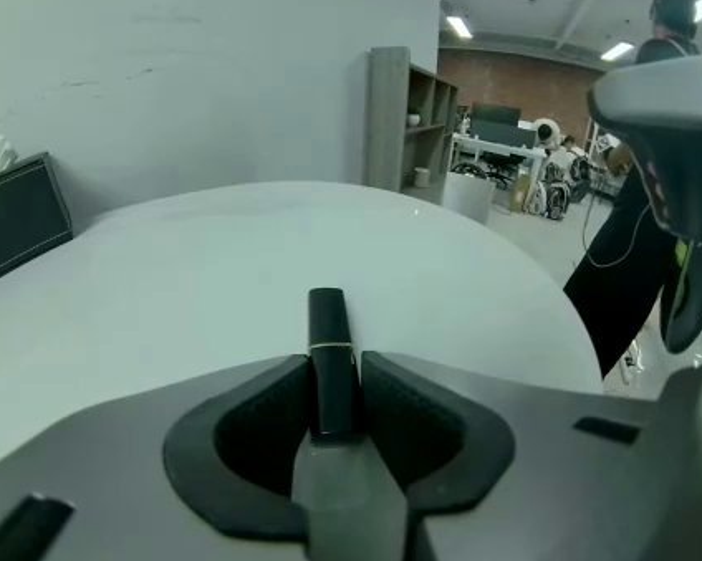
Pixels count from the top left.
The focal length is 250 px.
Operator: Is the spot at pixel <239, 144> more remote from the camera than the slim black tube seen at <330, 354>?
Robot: Yes
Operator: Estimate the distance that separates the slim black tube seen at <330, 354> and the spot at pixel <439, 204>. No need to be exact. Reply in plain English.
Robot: Around 113 centimeters.
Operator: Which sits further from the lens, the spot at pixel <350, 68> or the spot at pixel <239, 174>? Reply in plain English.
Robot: the spot at pixel <350, 68>
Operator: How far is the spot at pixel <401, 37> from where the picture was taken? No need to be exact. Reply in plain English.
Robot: 71 centimeters or so.
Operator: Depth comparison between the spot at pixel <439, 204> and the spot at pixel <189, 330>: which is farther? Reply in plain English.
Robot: The spot at pixel <439, 204>, by depth.
